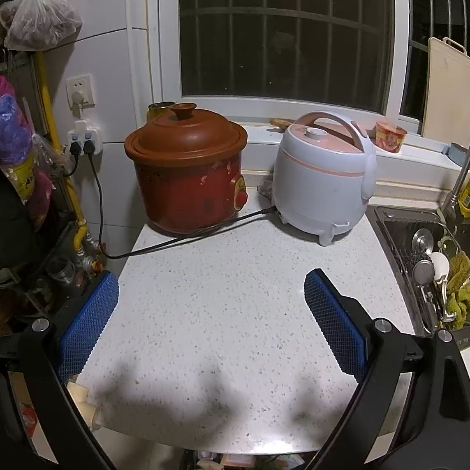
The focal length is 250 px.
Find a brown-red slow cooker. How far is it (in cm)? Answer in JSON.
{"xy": [186, 169], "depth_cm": 40.4}
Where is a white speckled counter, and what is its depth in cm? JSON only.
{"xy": [223, 301], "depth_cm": 38.1}
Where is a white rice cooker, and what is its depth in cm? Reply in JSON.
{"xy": [324, 177], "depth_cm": 39.3}
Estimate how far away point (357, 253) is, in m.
0.447
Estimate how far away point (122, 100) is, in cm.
57.2
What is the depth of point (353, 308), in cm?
7.8
